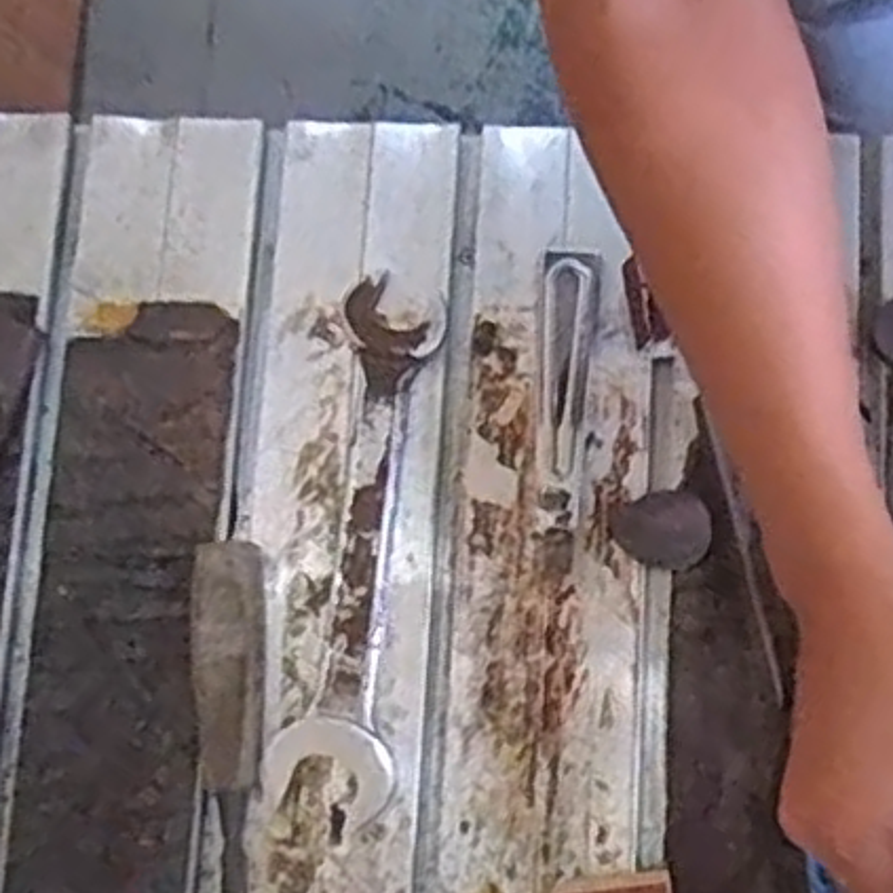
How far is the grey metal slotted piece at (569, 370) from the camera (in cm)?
57.3
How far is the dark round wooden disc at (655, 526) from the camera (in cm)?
55.9
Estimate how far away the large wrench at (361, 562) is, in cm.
56.2
